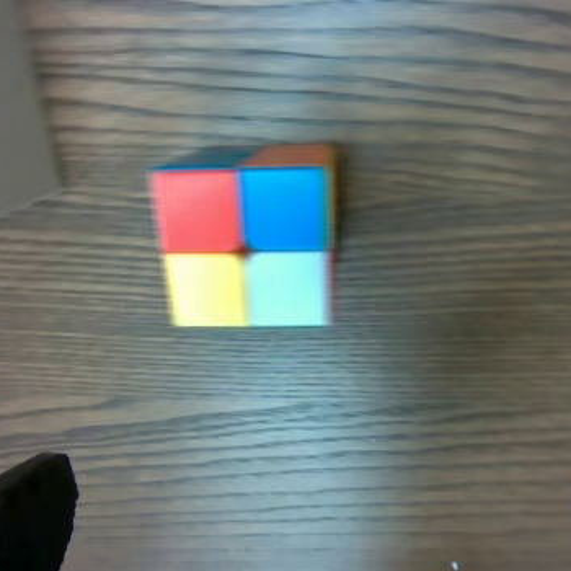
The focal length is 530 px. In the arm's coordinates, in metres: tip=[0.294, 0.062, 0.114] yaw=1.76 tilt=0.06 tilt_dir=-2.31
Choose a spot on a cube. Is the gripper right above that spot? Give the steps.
Cube: pixel (287, 276)
Spot straight below the gripper: (327, 316)
Offset right in the image ≈ -0.013 m
Offset up in the image ≈ 0.013 m
Image right, in the arm's axes = (cos(yaw), sin(yaw)) = (cos(1.76), sin(1.76)) = (-0.188, 0.982)
Image up, in the arm's axes = (-sin(yaw), cos(yaw)) = (-0.982, -0.188)
Move = offset right · image right + offset up · image up = -0.013 · (-0.188, 0.982) + 0.013 · (-0.982, -0.188) = (-0.010, -0.015) m
New position = tip + move = (0.294, 0.062) + (-0.010, -0.015) = (0.284, 0.047) m
Length of the move = √((-0.010)² + (-0.015)²) = 0.018 m
Lined up (within 0.02 m)? 0.018 < 0.02, so yes
